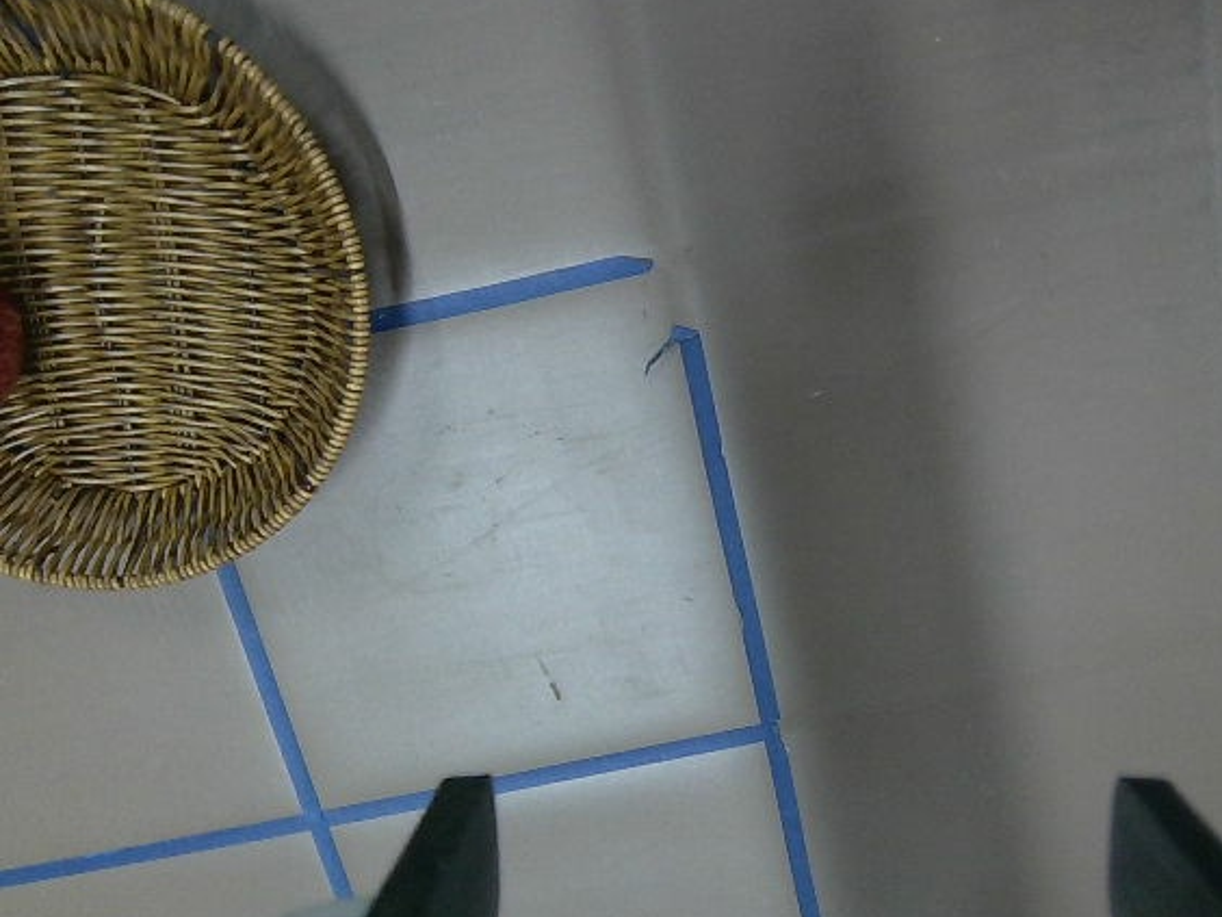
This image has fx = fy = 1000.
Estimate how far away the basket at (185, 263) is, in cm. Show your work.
Actual size: about 22.5 cm
Edges: (184, 9), (184, 577)
Size in the image = 577 - 9 = 568 px
Distance from the camera = focal length * actual size / size in the image = 1000 * 22.5 / 568 = 39.6 cm
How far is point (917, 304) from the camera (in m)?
0.44
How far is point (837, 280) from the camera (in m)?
0.44
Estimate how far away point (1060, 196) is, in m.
0.43
